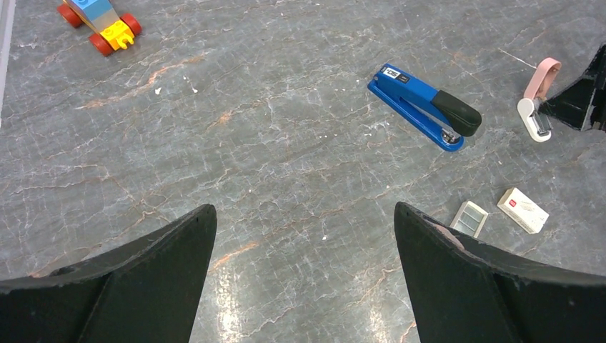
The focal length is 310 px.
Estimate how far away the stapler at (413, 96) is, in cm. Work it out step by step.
Actual span ≈ 14.1 cm
Opposite edges: (378, 71), (468, 136)
Span in pixels = √((468 - 378)² + (136 - 71)²) = 111 px
Distance from the camera = focal length × actual span / span in pixels = 310 × 14.1 / 111 = 39.4 cm
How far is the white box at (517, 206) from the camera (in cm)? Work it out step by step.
Actual span ≈ 5.9 cm
Opposite edges: (504, 195), (542, 226)
Span in pixels = √((542 - 504)² + (226 - 195)²) = 49 px
Distance from the camera = focal length × actual span / span in pixels = 310 × 5.9 / 49 = 37.3 cm
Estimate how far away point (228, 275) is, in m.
0.346
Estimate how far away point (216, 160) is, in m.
0.384
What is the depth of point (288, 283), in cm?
35.0
